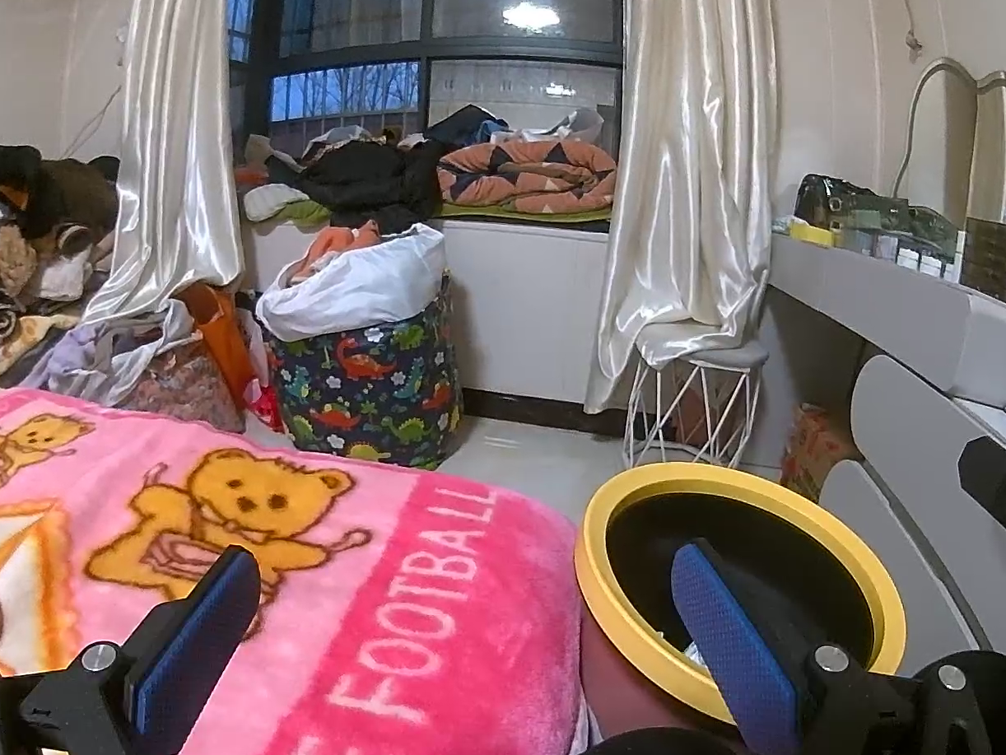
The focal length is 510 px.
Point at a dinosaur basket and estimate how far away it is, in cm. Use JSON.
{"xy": [375, 393], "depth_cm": 123.6}
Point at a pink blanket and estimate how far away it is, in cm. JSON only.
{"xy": [398, 695], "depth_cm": 24.8}
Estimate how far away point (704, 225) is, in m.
1.110
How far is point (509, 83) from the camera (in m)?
1.868
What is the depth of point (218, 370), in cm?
147.6
